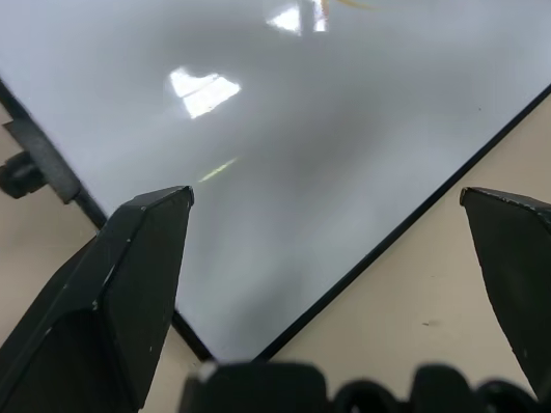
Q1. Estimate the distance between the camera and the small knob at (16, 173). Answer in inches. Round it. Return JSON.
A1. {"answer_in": 5}

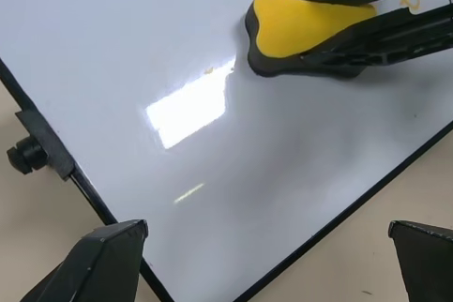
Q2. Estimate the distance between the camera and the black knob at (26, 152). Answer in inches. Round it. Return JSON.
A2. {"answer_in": 5}

